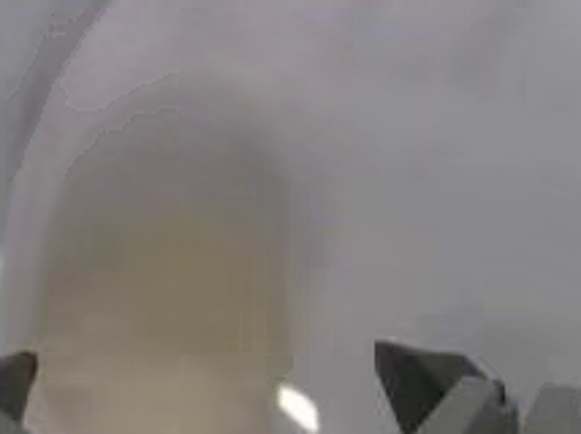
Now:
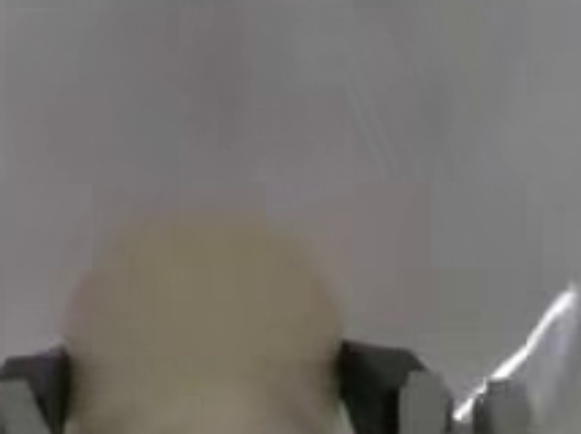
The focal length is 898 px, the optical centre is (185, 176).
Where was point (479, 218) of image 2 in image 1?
out of view
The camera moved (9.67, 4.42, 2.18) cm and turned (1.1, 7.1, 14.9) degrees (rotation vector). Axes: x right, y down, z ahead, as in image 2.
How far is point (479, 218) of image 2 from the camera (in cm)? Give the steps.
Same point in image 1: out of view, so can't triangulate
Depth by eye ≈ 29.4 cm
